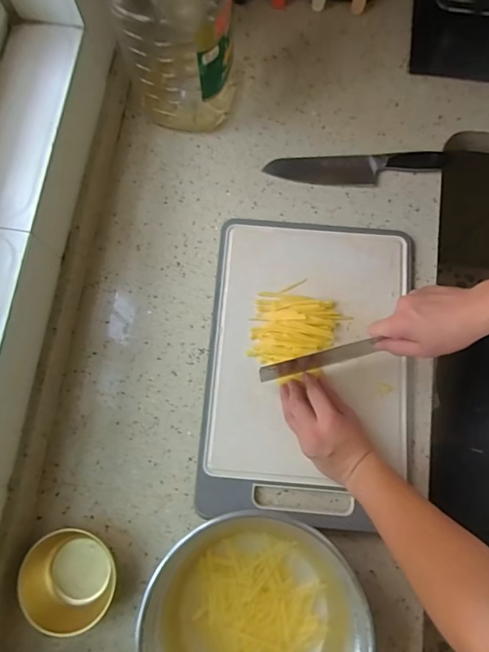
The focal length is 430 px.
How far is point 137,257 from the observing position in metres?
0.657

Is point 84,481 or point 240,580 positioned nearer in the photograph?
point 240,580

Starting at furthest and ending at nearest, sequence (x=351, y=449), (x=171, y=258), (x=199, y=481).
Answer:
(x=171, y=258) → (x=199, y=481) → (x=351, y=449)

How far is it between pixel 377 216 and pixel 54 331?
502 millimetres

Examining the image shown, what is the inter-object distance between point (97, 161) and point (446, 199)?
2.581 feet

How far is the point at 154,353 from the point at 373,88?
56.7 cm

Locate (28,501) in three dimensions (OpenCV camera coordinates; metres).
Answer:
(-0.281, 0.228, 0.563)

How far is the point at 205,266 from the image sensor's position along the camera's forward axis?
657mm

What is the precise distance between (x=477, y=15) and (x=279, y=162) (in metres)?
0.444

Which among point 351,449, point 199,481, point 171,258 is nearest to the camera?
point 351,449

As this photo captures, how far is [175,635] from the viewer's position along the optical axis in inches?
21.21

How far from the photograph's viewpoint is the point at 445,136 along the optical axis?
711mm

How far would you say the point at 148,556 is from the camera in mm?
568

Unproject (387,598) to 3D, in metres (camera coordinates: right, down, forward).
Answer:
(0.183, 0.349, 0.555)

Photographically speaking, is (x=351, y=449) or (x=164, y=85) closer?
(x=351, y=449)

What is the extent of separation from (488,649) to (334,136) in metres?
0.666

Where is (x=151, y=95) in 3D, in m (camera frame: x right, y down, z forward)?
(-0.136, -0.337, 0.635)

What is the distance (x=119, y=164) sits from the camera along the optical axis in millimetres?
692

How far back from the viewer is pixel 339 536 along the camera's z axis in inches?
22.35

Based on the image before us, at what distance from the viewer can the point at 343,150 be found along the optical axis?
696mm

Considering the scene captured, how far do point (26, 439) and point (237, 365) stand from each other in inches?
11.39

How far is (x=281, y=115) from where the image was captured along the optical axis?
2.340 ft
